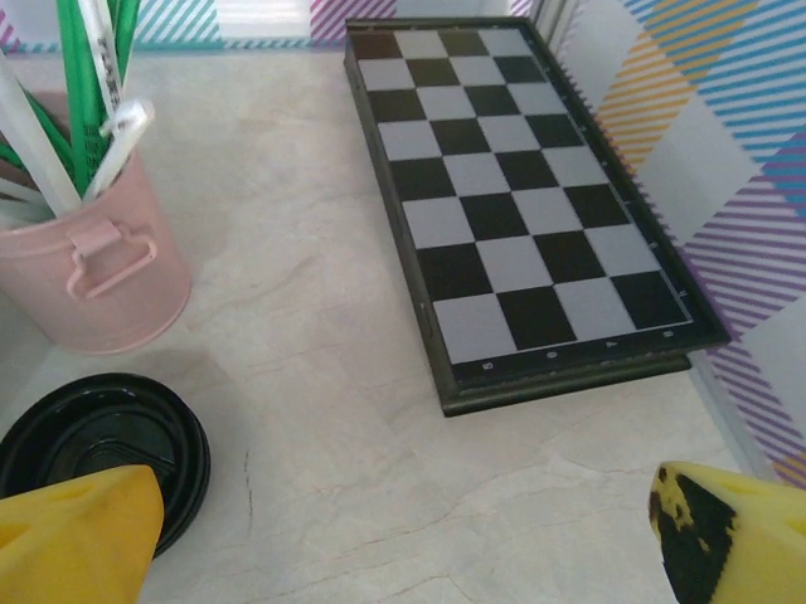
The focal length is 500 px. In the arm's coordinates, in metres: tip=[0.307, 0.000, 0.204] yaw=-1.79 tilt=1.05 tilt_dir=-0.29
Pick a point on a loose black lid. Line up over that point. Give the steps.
Loose black lid: at (102, 434)
Going straight down, the gripper lands at: (355, 580)
Error right in the picture ≈ -0.130 m
Error up in the picture ≈ 0.060 m
Picture right, in the arm's axes = (cos(yaw), sin(yaw)) = (cos(-1.79), sin(-1.79)) = (-0.217, -0.976)
Picture up, in the arm's axes = (-sin(yaw), cos(yaw)) = (0.976, -0.217)
Move = error right × picture right + error up × picture up = -0.130 × (-0.217, -0.976) + 0.060 × (0.976, -0.217) = (0.087, 0.114) m
New position = tip + move = (0.307, 0.000) + (0.087, 0.114) = (0.394, 0.114) m
Length of the move = √(0.087² + 0.114²) = 0.143 m
Already lined up (within 0.02 m)? 0.143 ≥ 0.02, so no
